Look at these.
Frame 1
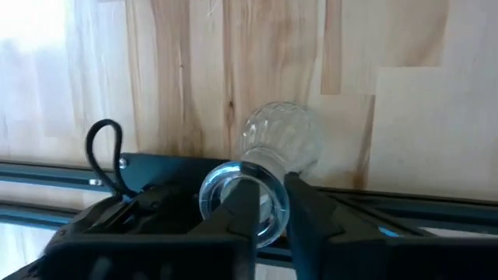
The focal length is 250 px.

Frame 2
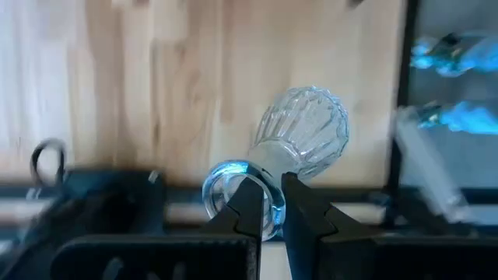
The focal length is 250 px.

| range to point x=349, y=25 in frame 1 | 198mm |
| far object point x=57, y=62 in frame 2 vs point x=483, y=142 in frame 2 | point x=483, y=142 in frame 2 |
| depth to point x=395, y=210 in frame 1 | 199mm |
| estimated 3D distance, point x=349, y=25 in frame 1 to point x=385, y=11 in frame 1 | 28mm |
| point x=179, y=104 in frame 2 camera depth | 317mm |
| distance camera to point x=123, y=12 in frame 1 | 234mm |
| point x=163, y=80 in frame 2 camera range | 312mm |
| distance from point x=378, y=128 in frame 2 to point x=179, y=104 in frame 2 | 264mm |
